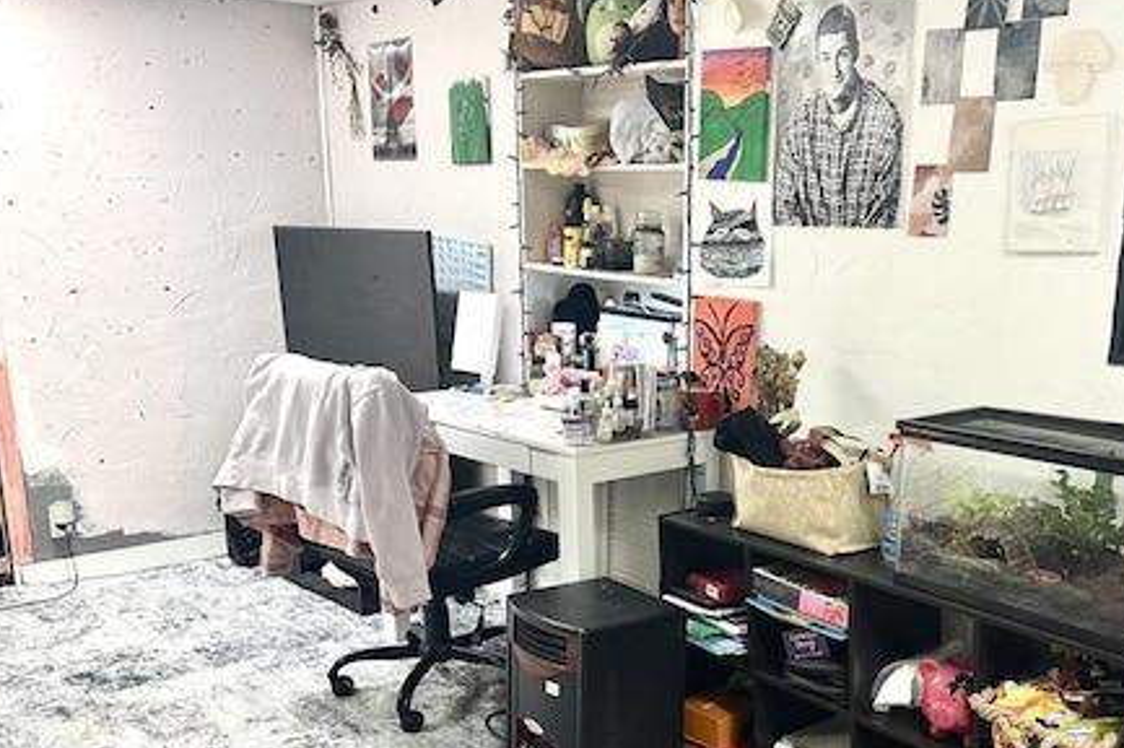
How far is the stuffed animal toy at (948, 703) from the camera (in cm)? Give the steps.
Endpoints: (944, 656), (944, 737)
True size ~ 17.0 cm
Size in pixels = 737 - 656 = 81 px
Focal length ~ 1170 px
Depth = focal length * true size / size in pixels = 1170 * 17.0 / 81 = 245.6 cm
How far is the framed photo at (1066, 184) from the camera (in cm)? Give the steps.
Endpoints: (1059, 113), (1059, 256)
True size ~ 30.2 cm
Size in pixels = 256 - 113 = 143 px
Depth = focal length * true size / size in pixels = 1170 * 30.2 / 143 = 247.1 cm
